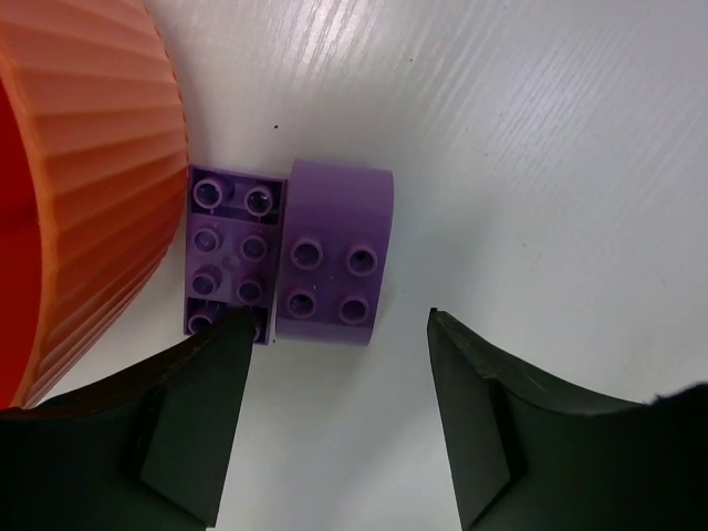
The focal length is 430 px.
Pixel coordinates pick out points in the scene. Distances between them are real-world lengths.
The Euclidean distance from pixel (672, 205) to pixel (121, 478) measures 19.7 cm.
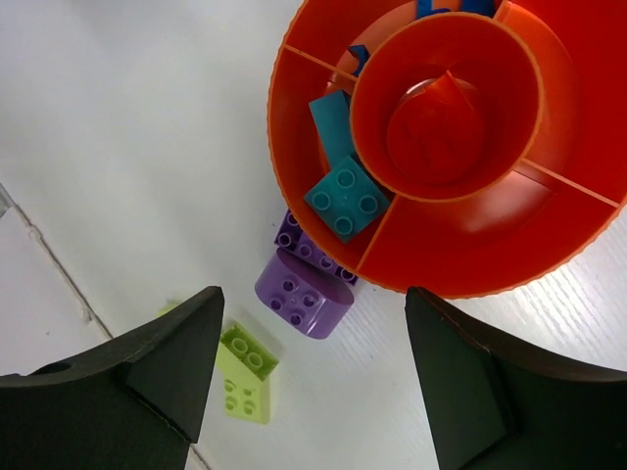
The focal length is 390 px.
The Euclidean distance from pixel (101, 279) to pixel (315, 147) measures 24.9 cm.
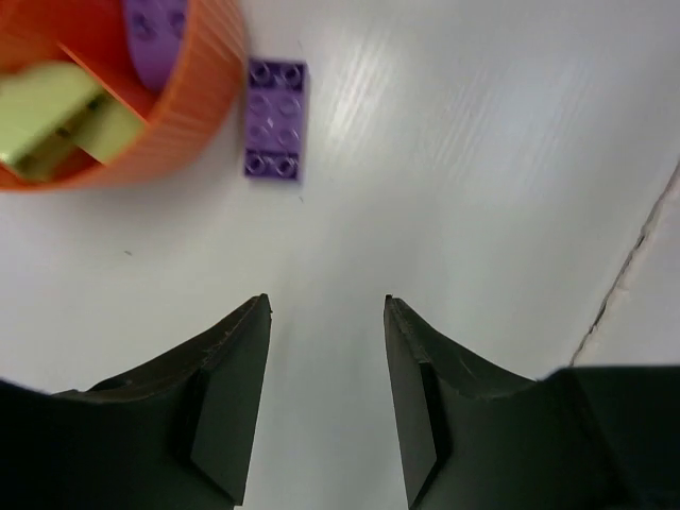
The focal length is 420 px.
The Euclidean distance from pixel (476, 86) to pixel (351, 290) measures 13.9 cm.
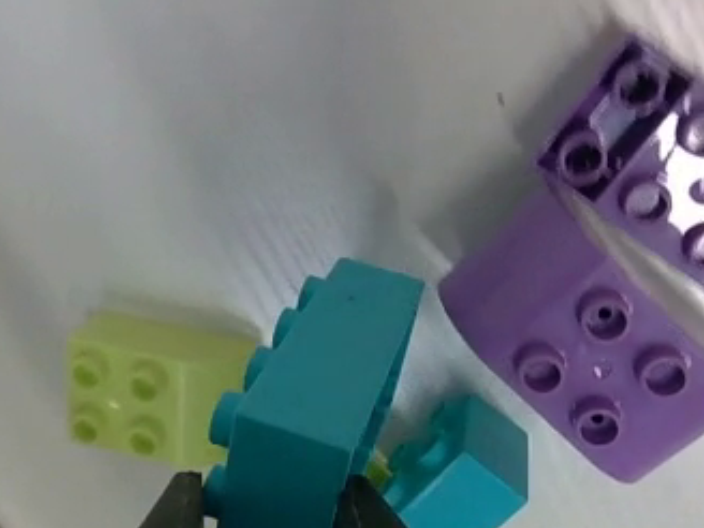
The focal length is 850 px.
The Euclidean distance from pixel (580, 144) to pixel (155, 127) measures 9.9 cm.
